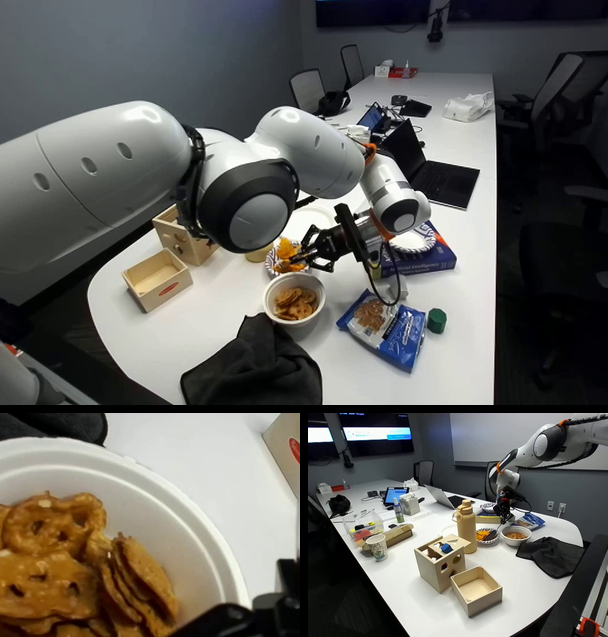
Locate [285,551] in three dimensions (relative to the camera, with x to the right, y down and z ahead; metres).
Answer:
(0.130, 0.025, 0.381)

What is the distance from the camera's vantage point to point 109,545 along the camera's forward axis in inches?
9.30

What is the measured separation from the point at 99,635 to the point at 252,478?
292 mm

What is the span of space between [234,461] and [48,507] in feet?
0.884

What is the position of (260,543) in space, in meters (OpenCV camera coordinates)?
(0.101, 0.017, 0.367)

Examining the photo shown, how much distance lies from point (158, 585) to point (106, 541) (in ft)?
0.131

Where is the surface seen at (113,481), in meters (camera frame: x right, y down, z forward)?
(-0.020, -0.025, 0.244)

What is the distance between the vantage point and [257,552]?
1.173ft

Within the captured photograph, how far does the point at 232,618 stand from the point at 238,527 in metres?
0.260

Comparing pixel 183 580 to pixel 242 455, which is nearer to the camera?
pixel 183 580

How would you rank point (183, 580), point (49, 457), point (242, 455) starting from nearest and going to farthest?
point (49, 457) < point (183, 580) < point (242, 455)

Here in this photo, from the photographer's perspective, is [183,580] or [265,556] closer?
[183,580]

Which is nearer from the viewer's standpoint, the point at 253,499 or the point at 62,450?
the point at 62,450

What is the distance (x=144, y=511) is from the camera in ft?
0.826

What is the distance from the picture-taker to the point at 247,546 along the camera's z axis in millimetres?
355

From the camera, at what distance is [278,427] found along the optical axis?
49.9 centimetres

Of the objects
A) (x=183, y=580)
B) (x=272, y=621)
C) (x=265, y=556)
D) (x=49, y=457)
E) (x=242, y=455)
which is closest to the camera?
(x=272, y=621)

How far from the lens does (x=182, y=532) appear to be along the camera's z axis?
249 mm

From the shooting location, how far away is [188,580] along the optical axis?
24.4 centimetres

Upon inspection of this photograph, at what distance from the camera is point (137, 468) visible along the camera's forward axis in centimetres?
24.9

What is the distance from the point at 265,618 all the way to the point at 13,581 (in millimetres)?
120

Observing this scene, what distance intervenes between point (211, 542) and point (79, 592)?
81 mm

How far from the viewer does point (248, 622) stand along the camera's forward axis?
0.374 ft
